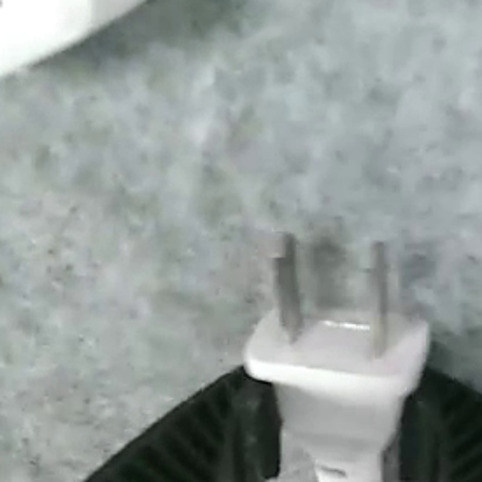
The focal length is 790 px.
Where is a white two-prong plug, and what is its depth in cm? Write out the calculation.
Position in the image: (344, 370)
Endpoints: (246, 352), (404, 399)
Span in the image = sqrt((404 - 246)^2 + (399 - 352)^2) = 165 px
Physical span: about 2.3 cm
Depth = focal length * physical span / span in the image = 790 * 2.3 / 165 = 11.0 cm
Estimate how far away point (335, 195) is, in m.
0.10
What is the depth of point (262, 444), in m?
0.11
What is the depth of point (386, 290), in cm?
10.4
